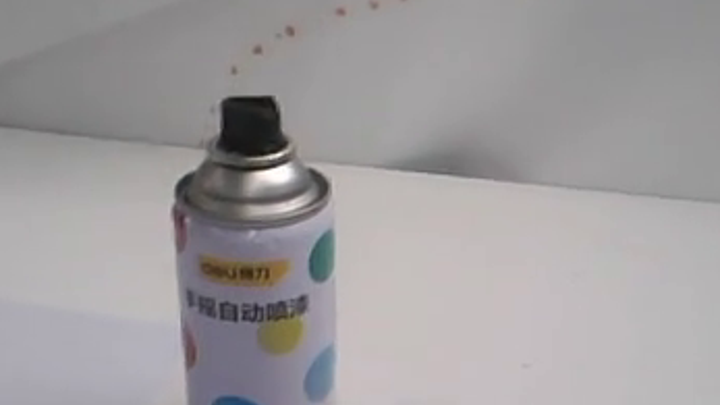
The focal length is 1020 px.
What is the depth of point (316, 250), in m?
0.37
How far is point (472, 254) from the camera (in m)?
0.62
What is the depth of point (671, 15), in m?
0.64
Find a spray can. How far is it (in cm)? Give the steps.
Location: (252, 212)
Endpoints: (181, 308), (333, 297)
Apparent span = √((333 - 181)² + (308 - 297)²) = 152 px
Actual span ≈ 5.7 cm
Depth = focal length · actual span / apparent span = 1020 · 5.7 / 152 = 38.2 cm
